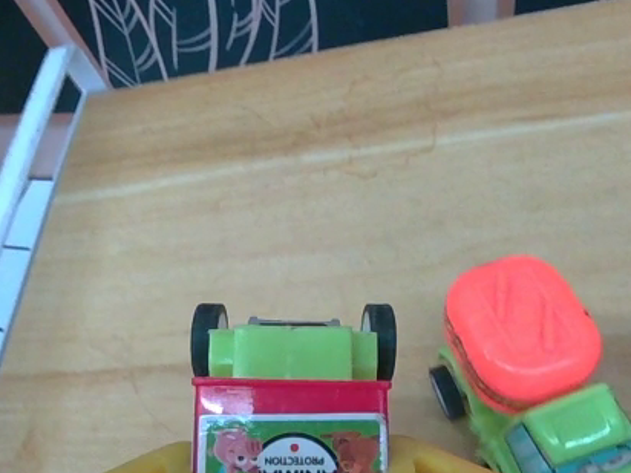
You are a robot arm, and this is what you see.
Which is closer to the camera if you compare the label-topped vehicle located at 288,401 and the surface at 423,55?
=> The label-topped vehicle located at 288,401.
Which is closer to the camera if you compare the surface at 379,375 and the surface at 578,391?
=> The surface at 379,375.
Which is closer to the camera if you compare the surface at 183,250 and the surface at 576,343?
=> The surface at 576,343.
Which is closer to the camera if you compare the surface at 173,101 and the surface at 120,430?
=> The surface at 120,430.
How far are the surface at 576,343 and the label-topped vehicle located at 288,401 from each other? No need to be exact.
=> About 7 cm.
